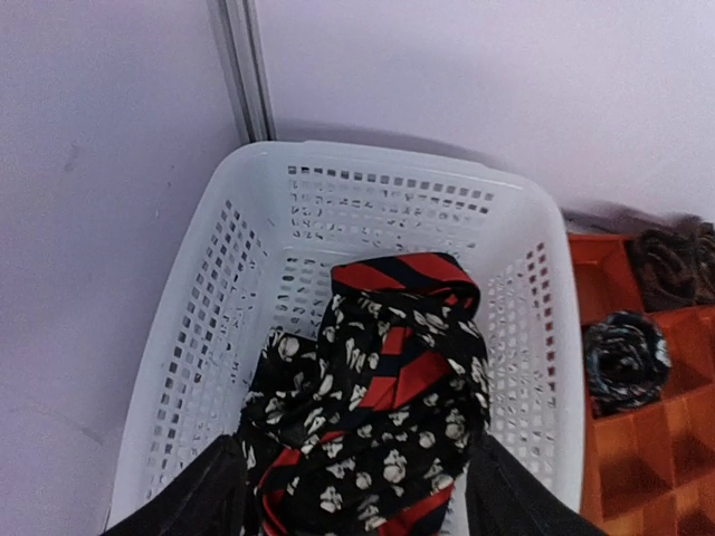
Work out how far the black floral cloth @ (363, 418) is from the camera's viewpoint. Tell me briefly.
Around 0.275 m.
sideways offset the black floral cloth @ (363, 418) vs gripper
Tell me briefly.
Estimate: 0.006 m to the right.
